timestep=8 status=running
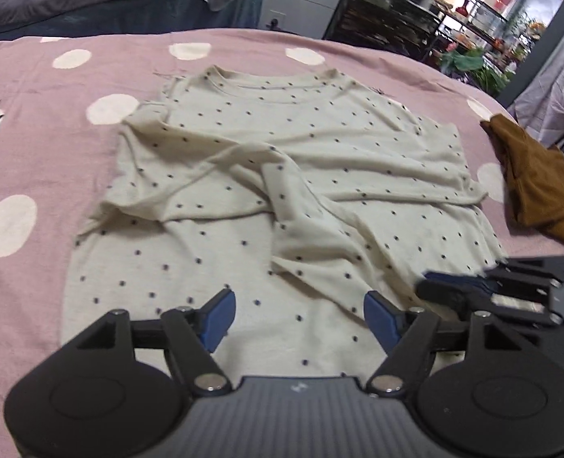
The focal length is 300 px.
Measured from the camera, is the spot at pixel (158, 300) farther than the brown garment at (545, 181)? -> no
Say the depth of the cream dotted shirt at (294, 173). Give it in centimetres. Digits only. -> 24.2
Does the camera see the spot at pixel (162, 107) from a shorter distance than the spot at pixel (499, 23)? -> yes
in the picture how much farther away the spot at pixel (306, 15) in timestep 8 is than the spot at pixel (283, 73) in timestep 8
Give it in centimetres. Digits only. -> 81.1
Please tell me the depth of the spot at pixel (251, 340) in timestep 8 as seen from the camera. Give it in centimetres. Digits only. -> 19.1
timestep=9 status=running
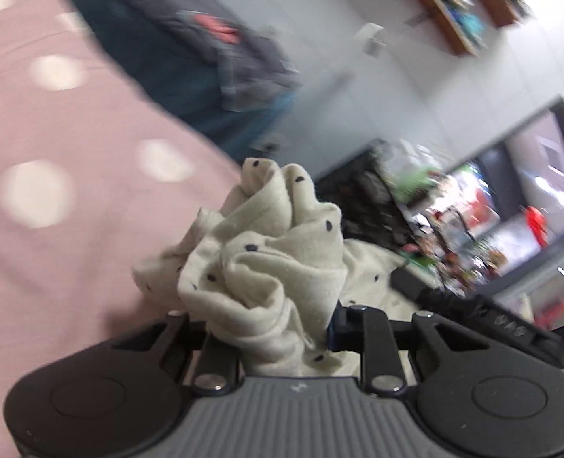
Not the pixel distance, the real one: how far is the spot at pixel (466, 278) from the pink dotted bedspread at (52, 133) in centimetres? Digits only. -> 437.7
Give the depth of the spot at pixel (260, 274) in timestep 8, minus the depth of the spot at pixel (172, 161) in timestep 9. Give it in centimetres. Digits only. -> -12.9
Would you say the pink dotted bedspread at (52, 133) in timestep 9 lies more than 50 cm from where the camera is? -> no
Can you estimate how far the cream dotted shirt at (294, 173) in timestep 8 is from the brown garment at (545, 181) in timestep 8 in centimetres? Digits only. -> 37.8
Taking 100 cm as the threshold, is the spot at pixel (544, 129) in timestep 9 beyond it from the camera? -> yes
